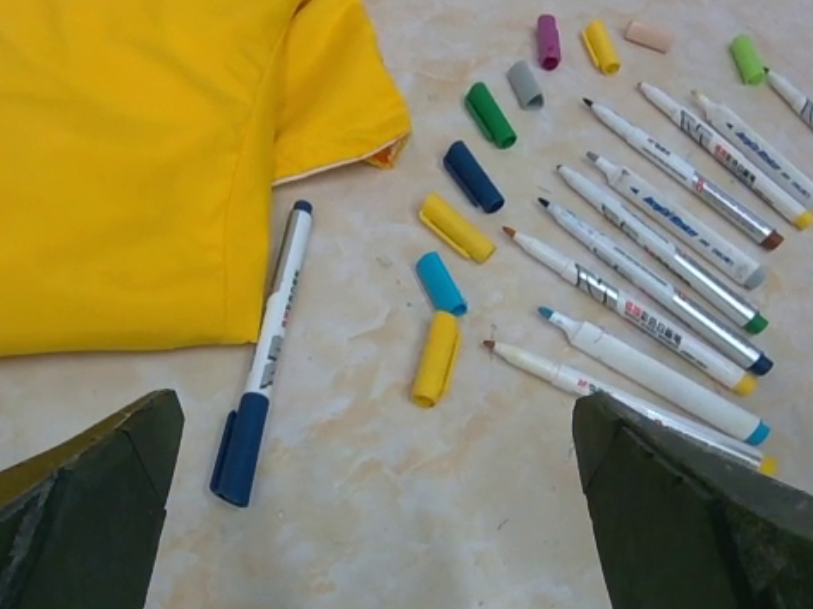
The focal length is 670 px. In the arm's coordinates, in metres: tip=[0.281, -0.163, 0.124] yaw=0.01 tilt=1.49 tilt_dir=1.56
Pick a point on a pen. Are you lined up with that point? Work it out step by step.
Pen: pixel (238, 456)
Going straight down, the gripper lands at: (328, 553)
Error right in the image ≈ -0.035 m
Error up in the image ≈ 0.029 m
Image right, in the arm's axes = (cos(yaw), sin(yaw)) = (cos(0.01), sin(0.01)) = (1.000, 0.010)
Image up, in the arm's axes = (-sin(yaw), cos(yaw)) = (-0.010, 1.000)
Move = error right * image right + error up * image up = -0.035 * (1.000, 0.010) + 0.029 * (-0.010, 1.000) = (-0.035, 0.029) m
Goal = tip + move = (0.281, -0.163) + (-0.035, 0.029) = (0.246, -0.134) m
Length of the move = sqrt((-0.035)^2 + 0.029^2) = 0.045 m
Lined up (within 0.02 m)? 0.045 >= 0.02, so no
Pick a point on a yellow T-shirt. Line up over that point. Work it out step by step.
Yellow T-shirt: pixel (69, 98)
Going straight down, the gripper lands at: (328, 553)
Error right in the image ≈ -0.114 m
Error up in the image ≈ 0.151 m
Image right, in the arm's axes = (cos(yaw), sin(yaw)) = (cos(0.01), sin(0.01)) = (1.000, 0.010)
Image up, in the arm's axes = (-sin(yaw), cos(yaw)) = (-0.010, 1.000)
Move = error right * image right + error up * image up = -0.114 * (1.000, 0.010) + 0.151 * (-0.010, 1.000) = (-0.116, 0.150) m
Goal = tip + move = (0.281, -0.163) + (-0.116, 0.150) = (0.165, -0.013) m
Length of the move = sqrt((-0.116)^2 + 0.150^2) = 0.190 m
Lined up already (within 0.02 m)? 0.190 >= 0.02, so no
